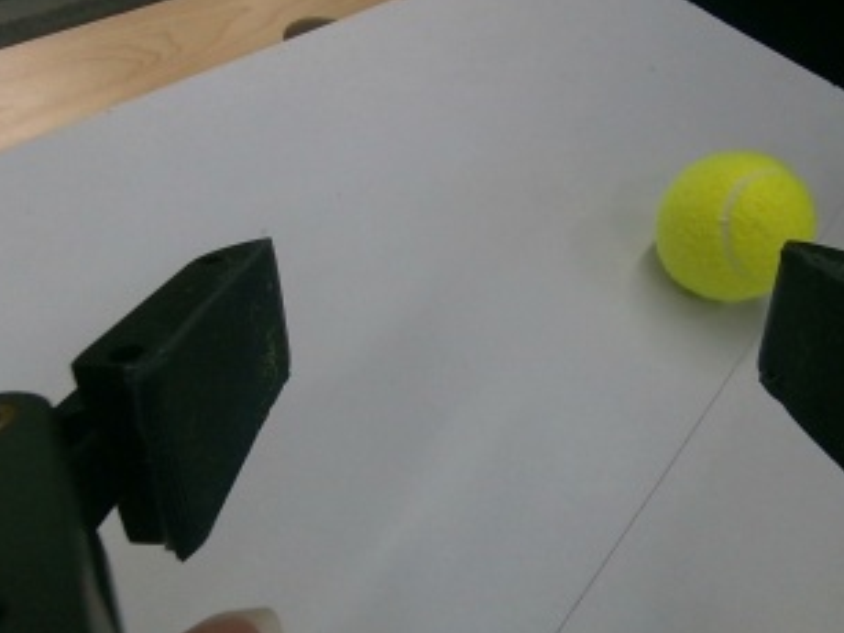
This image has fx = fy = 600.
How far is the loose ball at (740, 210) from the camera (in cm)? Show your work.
Physical span ≈ 6.4 cm
Opposite edges: (682, 284), (780, 162)
Span in pixels = √((780 − 682)² + (284 − 162)²) = 156 px
Distance = focal length × physical span / span in pixels = 600 × 6.4 / 156 = 24.6 cm
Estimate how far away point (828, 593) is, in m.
0.216
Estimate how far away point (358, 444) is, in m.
0.213
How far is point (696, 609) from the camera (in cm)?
20.3
